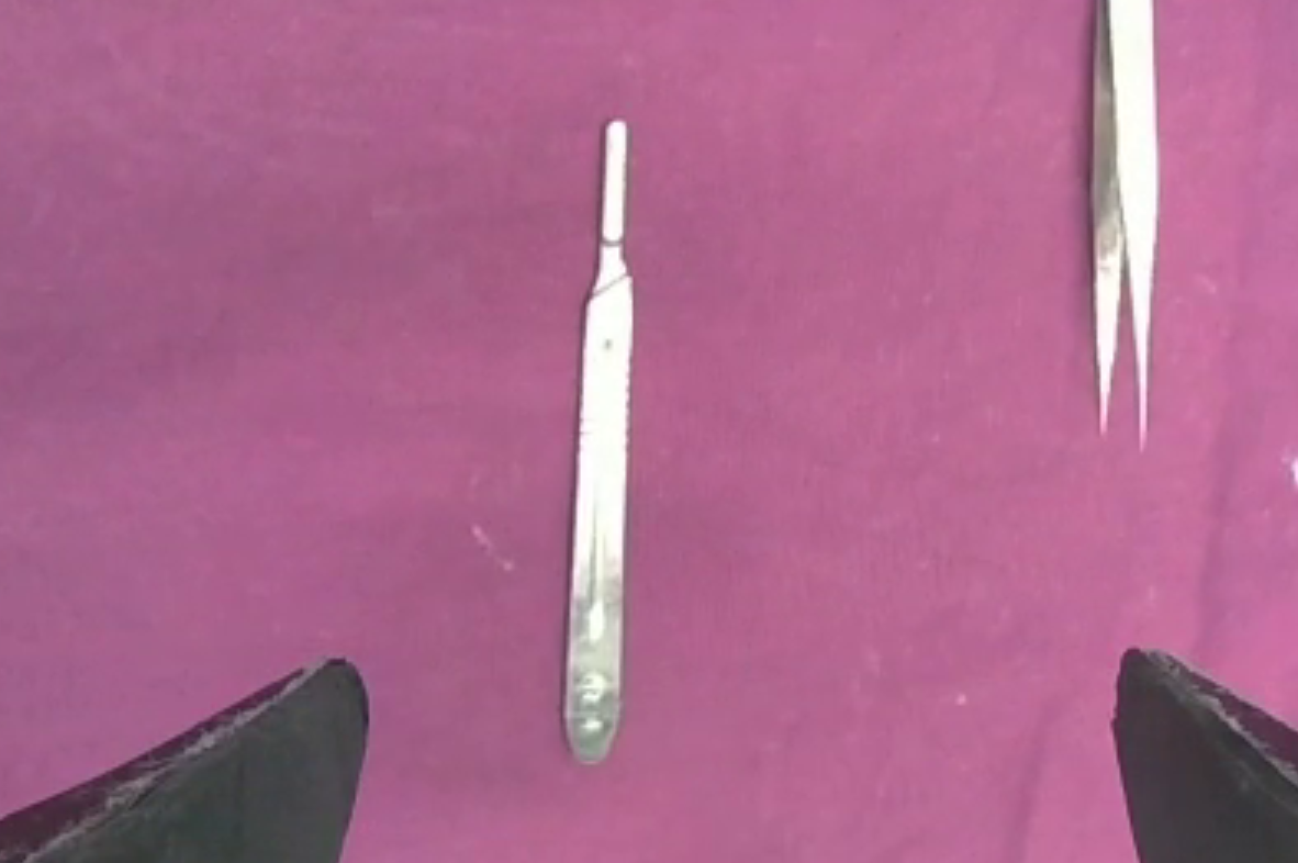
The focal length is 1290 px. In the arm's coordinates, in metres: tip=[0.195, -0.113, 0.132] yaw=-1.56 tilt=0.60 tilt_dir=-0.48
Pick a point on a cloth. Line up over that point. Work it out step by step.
Cloth: at (202, 14)
Spot straight below the gripper: (579, 399)
Error right in the picture: about -0.060 m
Error up in the picture: about 0.073 m
Picture right, in the arm's axes = (cos(yaw), sin(yaw)) = (cos(-1.56), sin(-1.56)) = (0.011, -1.000)
Picture up, in the arm's axes = (-sin(yaw), cos(yaw)) = (1.000, 0.011)
Move = error right * picture right + error up * picture up = -0.060 * (0.011, -1.000) + 0.073 * (1.000, 0.011) = (0.072, 0.061) m
Goal = tip + move = (0.195, -0.113) + (0.072, 0.061) = (0.267, -0.052) m
Length of the move = sqrt(0.072^2 + 0.061^2) = 0.094 m
Lined up already (within 0.02 m)? 0.094 >= 0.02, so no
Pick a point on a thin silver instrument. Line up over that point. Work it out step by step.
Thin silver instrument: at (604, 377)
Spot straight below the gripper: (579, 399)
Error right in the picture: about 0.005 m
Error up in the picture: about 0.005 m
Picture right, in the arm's axes = (cos(yaw), sin(yaw)) = (cos(-1.56), sin(-1.56)) = (0.011, -1.000)
Picture up, in the arm's axes = (-sin(yaw), cos(yaw)) = (1.000, 0.011)
Move = error right * picture right + error up * picture up = 0.005 * (0.011, -1.000) + 0.005 * (1.000, 0.011) = (0.005, -0.005) m
Goal = tip + move = (0.195, -0.113) + (0.005, -0.005) = (0.200, -0.118) m
Length of the move = sqrt(0.005^2 + (-0.005)^2) = 0.007 m
Lined up already (within 0.02 m)? 0.007 < 0.02, so yes
